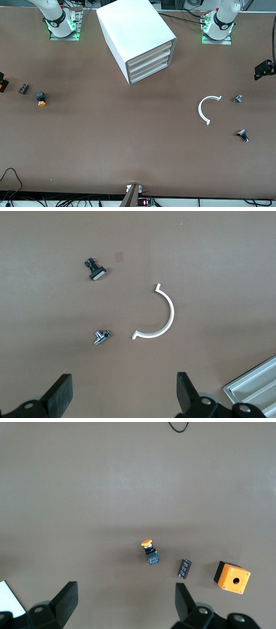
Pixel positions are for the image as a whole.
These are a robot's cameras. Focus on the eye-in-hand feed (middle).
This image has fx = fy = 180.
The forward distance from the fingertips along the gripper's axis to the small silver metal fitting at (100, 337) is 401mm.
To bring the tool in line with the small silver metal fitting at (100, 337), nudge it left.
